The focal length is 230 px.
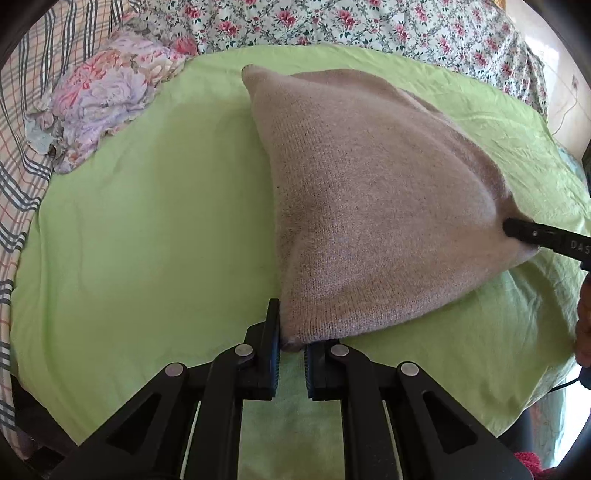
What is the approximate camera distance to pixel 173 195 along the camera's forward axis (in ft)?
0.588

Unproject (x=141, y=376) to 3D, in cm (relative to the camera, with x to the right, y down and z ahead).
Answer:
(-9.1, 7.7, 10.0)

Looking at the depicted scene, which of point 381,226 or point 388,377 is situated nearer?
point 388,377

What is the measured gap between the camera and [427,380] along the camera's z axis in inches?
2.23

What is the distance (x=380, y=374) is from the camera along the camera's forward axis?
69mm

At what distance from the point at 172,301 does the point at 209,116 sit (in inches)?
10.30

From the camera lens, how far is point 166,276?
5.37 inches

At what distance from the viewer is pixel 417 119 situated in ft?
0.529

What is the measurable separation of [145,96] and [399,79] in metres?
0.539

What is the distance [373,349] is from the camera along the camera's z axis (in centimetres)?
10.9

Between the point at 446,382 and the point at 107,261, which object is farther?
the point at 107,261

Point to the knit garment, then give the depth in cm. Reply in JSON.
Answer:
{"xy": [369, 206], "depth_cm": 10.8}

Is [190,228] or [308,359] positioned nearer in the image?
[308,359]

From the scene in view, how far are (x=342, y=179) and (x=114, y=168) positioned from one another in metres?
0.281

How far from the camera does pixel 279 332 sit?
92 millimetres

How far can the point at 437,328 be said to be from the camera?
112 mm

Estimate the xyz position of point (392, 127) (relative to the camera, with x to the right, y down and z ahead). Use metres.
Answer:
(0.075, -0.089, 0.140)

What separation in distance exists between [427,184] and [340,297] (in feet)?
0.306
